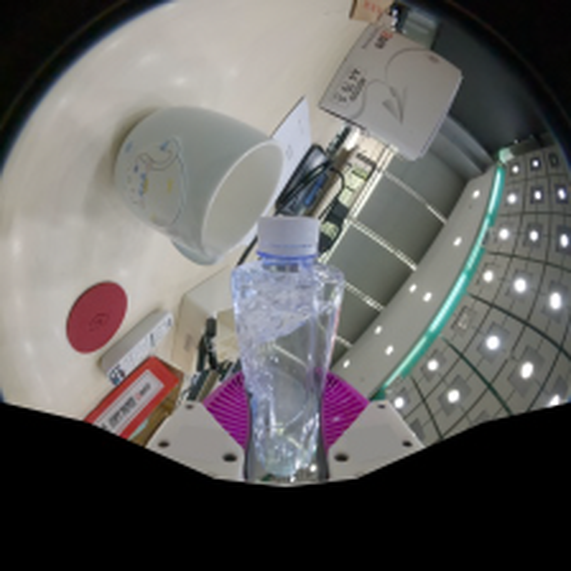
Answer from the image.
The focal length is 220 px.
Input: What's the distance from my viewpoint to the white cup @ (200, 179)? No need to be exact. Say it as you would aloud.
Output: nine centimetres
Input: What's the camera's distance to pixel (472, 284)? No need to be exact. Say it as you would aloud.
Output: two hundred thirty-seven centimetres
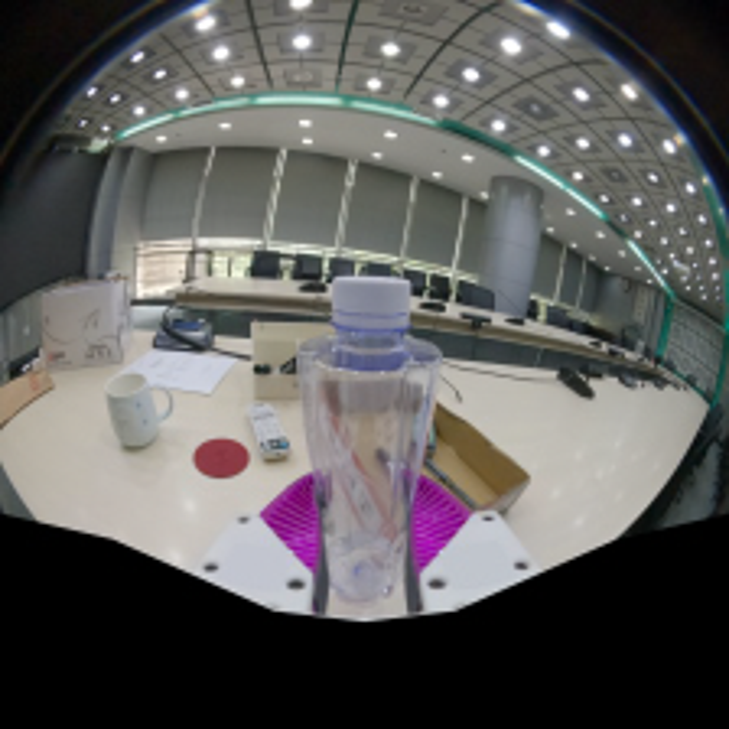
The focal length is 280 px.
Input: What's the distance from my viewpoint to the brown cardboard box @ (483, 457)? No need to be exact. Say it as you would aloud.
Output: forty-two centimetres
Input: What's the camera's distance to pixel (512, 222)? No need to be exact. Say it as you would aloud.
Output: three hundred seventy centimetres
